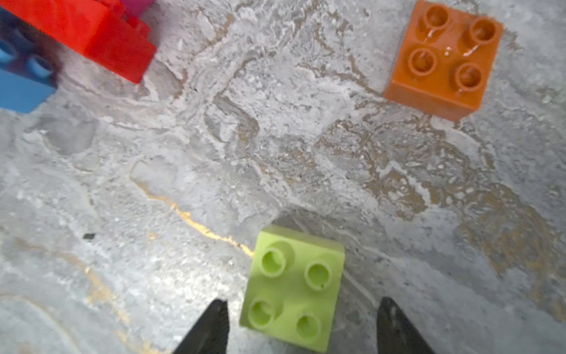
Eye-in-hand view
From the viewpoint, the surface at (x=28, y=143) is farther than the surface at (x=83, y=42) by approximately 3.8cm.
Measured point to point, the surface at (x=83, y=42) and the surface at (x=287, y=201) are 9.4cm apart.
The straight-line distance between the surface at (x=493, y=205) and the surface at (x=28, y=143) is 20.9cm.
